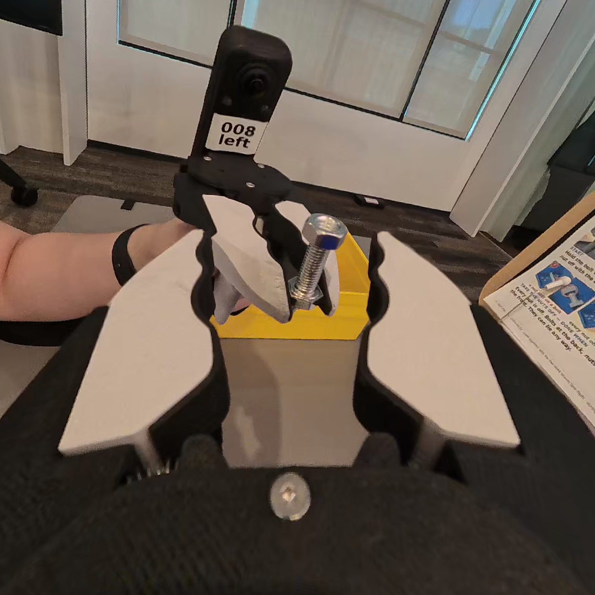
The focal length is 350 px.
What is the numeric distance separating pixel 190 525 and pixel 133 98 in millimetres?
2986

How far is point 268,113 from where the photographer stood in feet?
0.732

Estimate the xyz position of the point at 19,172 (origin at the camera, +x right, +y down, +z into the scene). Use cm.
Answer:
(-166.2, -76.3, 199.7)

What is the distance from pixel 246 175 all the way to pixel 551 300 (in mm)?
378

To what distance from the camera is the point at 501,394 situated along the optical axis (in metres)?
0.073

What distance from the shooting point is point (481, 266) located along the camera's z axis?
2807mm

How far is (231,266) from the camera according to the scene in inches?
6.49

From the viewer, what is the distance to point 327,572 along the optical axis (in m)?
0.048

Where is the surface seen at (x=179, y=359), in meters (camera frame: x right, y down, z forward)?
(-0.026, 0.012, 0.078)

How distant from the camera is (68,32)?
72.57 inches

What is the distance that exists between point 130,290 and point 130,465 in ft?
0.157

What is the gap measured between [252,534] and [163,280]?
0.069 metres

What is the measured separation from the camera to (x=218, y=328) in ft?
1.546

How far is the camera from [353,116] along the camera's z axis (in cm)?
275.9

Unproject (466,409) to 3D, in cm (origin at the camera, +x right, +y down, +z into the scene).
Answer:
(3.2, 2.0, 7.0)

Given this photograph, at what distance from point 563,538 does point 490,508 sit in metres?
0.011

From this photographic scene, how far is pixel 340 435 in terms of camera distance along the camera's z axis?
1.410ft
